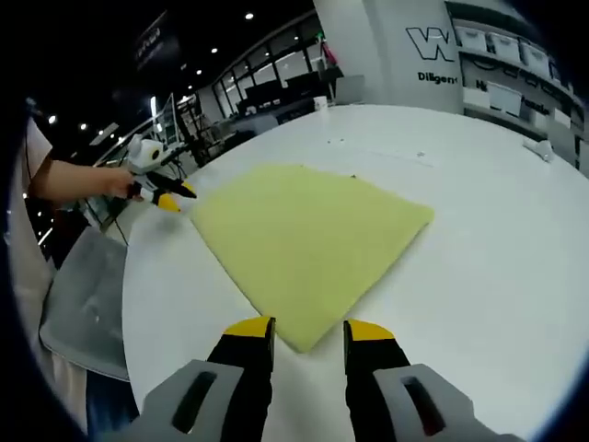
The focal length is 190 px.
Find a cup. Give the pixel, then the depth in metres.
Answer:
(321,104), 0.873 metres

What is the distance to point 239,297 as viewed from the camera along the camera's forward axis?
0.185m

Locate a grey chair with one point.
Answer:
(83, 308)

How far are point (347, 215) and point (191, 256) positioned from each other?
0.762ft

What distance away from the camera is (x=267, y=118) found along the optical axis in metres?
2.036

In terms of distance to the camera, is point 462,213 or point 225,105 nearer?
point 462,213

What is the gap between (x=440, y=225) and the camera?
0.182 metres

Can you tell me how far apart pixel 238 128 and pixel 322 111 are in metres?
2.209

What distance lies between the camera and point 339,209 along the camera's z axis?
0.243 m

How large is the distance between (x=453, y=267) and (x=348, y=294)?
105 millimetres

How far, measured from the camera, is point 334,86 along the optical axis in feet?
6.670

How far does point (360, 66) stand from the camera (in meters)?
1.694

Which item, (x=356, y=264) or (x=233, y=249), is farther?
(x=233, y=249)

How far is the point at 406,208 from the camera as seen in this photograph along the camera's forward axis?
213 millimetres

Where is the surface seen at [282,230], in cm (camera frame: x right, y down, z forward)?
(-2.9, 0.0, 24.3)

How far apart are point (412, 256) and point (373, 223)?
2.38 inches

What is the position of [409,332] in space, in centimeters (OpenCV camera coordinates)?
(7.9, 7.8, 11.8)

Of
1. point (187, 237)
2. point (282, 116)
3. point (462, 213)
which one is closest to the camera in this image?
point (462, 213)

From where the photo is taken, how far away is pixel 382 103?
189.8cm
